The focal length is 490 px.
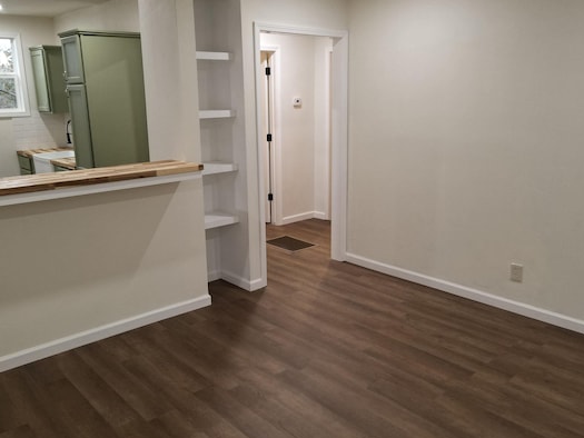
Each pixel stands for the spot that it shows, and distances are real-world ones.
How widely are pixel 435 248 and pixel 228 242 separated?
171 cm

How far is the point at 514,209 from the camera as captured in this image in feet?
11.5

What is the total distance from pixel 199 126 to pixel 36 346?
1855 mm

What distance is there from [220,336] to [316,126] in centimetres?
358

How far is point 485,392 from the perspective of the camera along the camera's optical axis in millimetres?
2657

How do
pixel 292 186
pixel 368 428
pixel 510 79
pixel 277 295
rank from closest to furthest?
pixel 368 428, pixel 510 79, pixel 277 295, pixel 292 186

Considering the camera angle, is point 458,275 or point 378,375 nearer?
point 378,375

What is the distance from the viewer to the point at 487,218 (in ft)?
12.0

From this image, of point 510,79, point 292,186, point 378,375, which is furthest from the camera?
point 292,186

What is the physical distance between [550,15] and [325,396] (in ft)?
8.82

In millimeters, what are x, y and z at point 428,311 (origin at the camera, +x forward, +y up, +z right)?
(3666, -683, 1006)

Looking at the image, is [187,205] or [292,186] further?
[292,186]

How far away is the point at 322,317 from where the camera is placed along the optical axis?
3594mm

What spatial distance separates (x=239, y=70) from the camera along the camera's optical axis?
366 cm

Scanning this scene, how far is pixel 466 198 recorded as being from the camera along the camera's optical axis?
12.4ft

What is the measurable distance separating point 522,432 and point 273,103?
4385mm

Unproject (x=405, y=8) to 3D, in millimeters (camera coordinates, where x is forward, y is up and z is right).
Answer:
(3884, 1657, 891)

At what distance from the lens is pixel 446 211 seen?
392 centimetres

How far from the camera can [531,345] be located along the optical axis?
10.3ft

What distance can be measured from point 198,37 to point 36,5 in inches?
104

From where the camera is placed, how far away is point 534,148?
10.9ft

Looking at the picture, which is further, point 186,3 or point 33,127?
point 33,127

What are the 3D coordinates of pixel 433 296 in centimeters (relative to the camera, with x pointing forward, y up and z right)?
(395, -61, 112)
